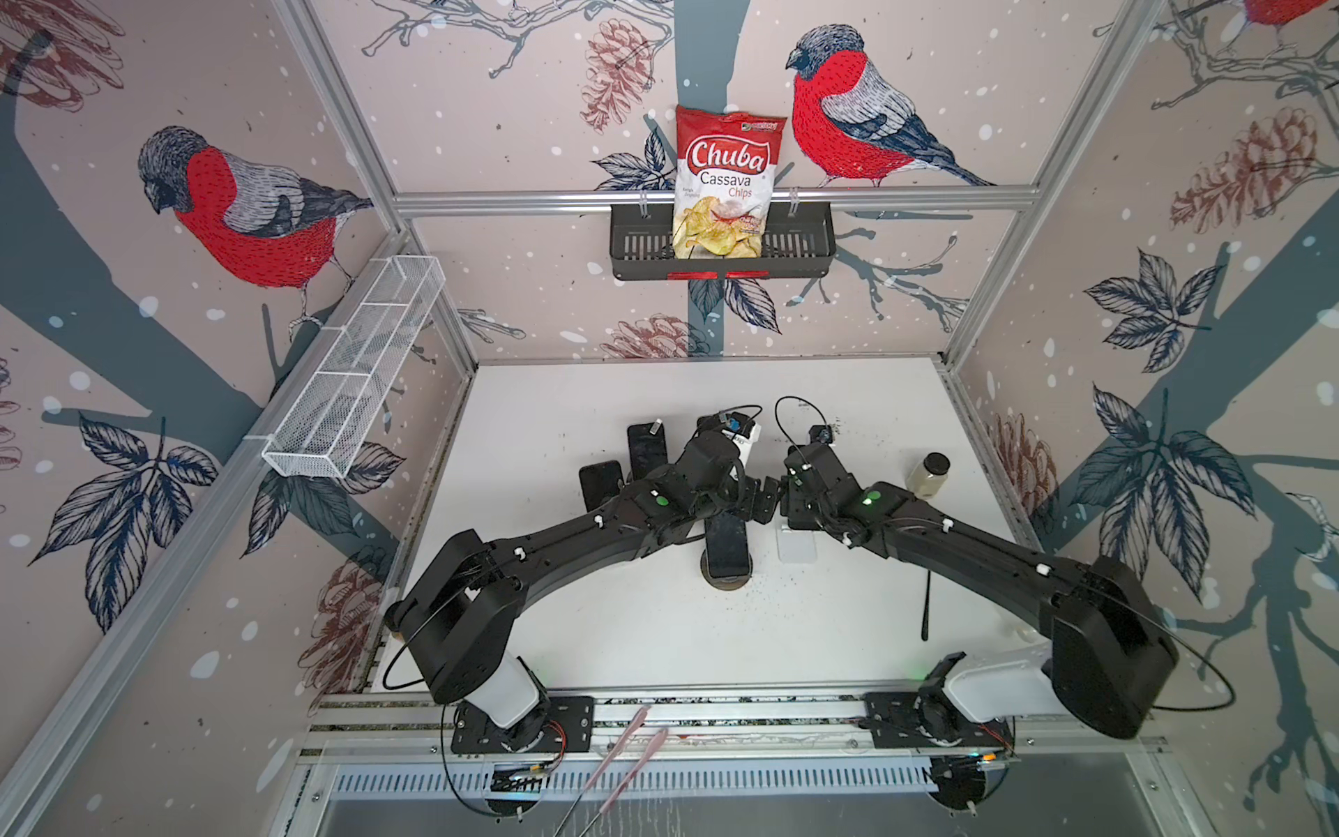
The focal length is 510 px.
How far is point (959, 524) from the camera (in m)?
0.547
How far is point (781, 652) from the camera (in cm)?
80.8
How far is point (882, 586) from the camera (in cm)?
87.1
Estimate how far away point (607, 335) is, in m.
1.229
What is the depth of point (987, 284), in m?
1.096
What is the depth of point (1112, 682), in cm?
41.2
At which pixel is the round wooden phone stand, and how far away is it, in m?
(727, 584), 0.876 m
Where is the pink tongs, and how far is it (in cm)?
(632, 732), 74.2 cm
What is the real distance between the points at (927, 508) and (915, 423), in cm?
58.0
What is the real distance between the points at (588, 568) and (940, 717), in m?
0.498
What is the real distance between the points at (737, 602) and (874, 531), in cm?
36.5
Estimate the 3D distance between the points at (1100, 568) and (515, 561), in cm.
53.2
